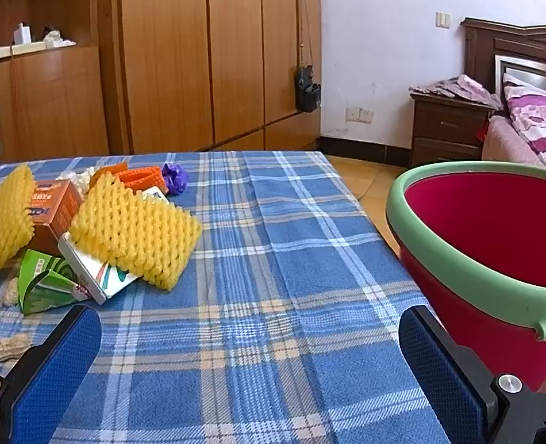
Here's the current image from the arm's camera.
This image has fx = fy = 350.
The camera is separated from point <237, 327> by 19 cm.
As the crow flies, point <193, 309> to point <157, 221> is 6 cm.
Checking point <138, 72> against point <215, 314>, the one with less depth is point <215, 314>.
Point <193, 309> is at a depth of 21 cm.
distance from point <215, 314> to point <138, 72> is roughly 91 cm
Point <157, 221> appears at a camera distance of 22 cm.
